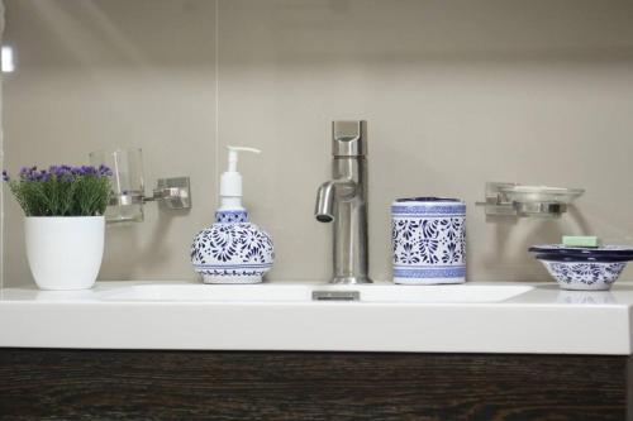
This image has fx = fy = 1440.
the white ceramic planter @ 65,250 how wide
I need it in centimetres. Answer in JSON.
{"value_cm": 9.4}
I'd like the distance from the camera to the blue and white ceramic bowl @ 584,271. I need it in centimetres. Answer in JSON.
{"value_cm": 172.9}
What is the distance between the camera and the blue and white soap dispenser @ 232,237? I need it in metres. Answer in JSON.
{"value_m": 1.856}
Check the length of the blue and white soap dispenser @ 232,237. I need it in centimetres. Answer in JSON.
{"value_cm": 17.5}
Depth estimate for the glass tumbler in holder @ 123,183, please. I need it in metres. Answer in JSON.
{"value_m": 1.942}
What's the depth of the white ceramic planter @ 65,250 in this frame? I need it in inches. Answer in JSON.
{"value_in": 70.0}
